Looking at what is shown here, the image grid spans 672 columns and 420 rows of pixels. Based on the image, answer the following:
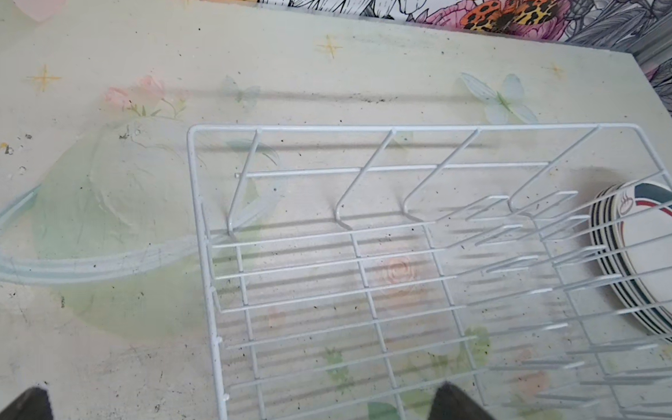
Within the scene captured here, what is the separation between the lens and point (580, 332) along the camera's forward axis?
0.48 m

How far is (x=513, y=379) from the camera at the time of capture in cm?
42.2

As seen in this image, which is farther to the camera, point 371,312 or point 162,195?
point 371,312

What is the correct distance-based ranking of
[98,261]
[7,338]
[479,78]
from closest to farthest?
[7,338] < [98,261] < [479,78]

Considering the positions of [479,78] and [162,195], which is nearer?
[162,195]

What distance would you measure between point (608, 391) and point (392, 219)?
10.21 inches

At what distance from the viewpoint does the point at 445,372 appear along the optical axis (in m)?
0.39

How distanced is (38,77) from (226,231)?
22.6 cm

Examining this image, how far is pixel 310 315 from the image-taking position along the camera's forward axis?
1.149ft

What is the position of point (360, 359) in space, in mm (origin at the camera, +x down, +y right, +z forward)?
(119, 16, 356)

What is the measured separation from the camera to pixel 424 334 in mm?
396

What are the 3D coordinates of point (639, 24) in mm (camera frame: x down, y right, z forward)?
(-291, 486, 771)

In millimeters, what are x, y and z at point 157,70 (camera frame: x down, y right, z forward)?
(-136, -185, 369)

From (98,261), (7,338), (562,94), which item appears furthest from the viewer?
(562,94)

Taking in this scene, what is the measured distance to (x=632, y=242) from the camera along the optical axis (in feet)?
1.78

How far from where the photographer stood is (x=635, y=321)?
52.5cm

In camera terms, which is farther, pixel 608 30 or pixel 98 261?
pixel 608 30

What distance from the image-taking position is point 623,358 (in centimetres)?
49.6

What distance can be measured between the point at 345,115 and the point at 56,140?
0.30m

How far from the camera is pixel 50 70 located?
317mm

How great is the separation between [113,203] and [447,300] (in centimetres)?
32.8

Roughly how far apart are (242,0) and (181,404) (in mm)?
443

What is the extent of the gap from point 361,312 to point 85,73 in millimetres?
340
